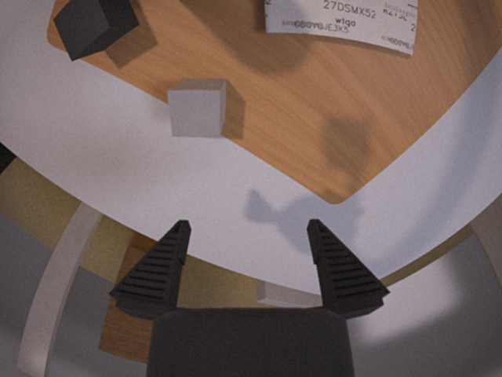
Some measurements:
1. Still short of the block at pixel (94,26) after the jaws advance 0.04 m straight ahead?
Yes.
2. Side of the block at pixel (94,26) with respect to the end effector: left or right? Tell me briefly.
Left!
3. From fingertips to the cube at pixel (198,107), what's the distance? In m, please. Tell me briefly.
0.083 m, roughly.
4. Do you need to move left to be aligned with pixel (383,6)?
No.
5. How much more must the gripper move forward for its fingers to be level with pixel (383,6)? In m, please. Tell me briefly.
Still 0.081 m.
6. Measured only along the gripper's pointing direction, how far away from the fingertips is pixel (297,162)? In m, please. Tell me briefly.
Roughly 0.092 m ahead of the tips.
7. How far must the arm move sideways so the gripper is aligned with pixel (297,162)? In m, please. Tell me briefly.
0.048 m right, roughly.
